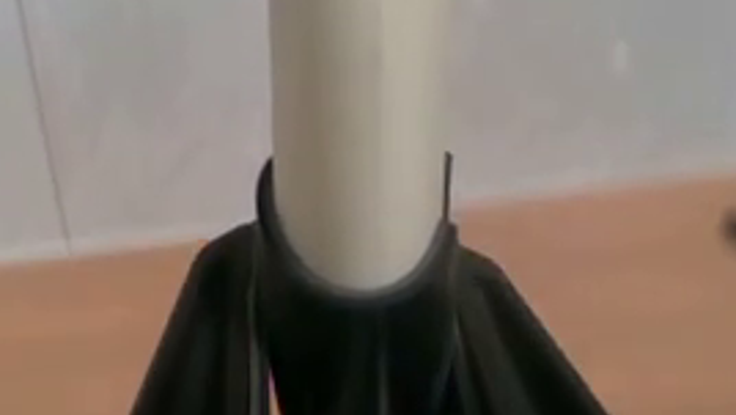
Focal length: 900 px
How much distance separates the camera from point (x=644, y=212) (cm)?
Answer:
74.0
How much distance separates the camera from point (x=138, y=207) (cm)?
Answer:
68.6
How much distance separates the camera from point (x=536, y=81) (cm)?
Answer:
72.6
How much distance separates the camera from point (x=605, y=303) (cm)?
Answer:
63.3
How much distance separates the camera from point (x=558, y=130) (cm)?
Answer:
75.9
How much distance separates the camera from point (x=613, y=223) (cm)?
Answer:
72.5
